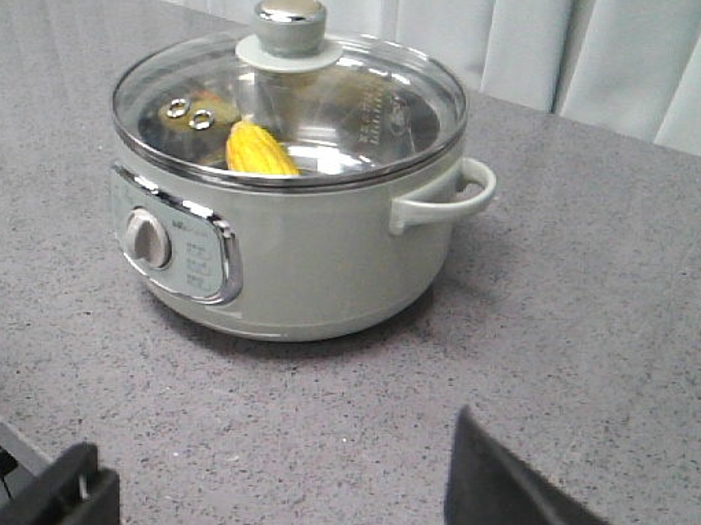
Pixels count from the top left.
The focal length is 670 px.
Question: Give the fingertip-relative position of the corn located at (252, 149), gripper frame.
Answer: Left: 0.016 m / up: 0.001 m / forward: 0.410 m

Question: how far are the fingertips from the round knob located at (146, 241)?
A) 0.321 m B) 0.922 m C) 1.563 m D) 0.544 m
Answer: A)

Question: Distance the end effector must still advance to draw even with the pot located at (314, 254)?
A) 0.184 m B) 0.118 m C) 0.443 m D) 0.285 m
Answer: D)

